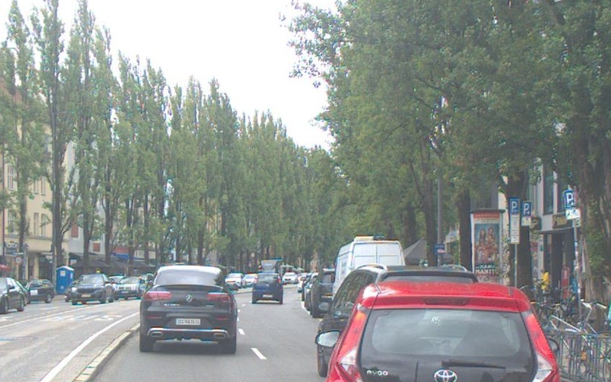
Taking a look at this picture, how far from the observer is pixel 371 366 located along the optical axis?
23.5ft

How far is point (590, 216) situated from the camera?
28.6 m

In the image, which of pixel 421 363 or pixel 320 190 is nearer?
pixel 421 363

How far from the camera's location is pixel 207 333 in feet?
68.2

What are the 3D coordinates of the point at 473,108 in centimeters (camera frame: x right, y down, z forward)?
(443, -207, 3123)

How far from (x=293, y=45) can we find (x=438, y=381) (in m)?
24.6

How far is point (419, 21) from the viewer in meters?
30.2

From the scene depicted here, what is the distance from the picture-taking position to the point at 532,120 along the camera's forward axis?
1221 inches

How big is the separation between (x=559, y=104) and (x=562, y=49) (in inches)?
46.6

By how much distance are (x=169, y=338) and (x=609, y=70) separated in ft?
39.6

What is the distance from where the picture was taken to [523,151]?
3230 centimetres

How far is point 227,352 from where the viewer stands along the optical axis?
21.7m

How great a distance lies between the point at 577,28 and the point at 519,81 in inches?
66.2

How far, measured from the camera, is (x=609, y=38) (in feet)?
86.2

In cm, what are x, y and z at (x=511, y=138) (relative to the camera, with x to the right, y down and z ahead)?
(526, -127, 3019)

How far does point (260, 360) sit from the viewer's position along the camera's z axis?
67.0 feet

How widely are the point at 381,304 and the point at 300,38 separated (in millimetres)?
24020

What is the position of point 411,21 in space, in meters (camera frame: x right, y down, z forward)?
(2.79, -4.30, 31.40)

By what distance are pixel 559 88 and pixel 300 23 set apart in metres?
7.05
